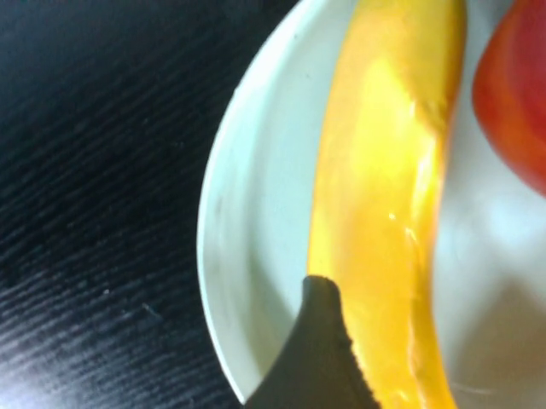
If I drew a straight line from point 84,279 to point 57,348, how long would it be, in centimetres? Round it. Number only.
3

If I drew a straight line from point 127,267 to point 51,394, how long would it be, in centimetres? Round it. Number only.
6

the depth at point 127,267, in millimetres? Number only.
175

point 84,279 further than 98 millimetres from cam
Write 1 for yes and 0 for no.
1

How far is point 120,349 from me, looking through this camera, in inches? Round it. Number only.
7

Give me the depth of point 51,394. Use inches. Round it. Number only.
7

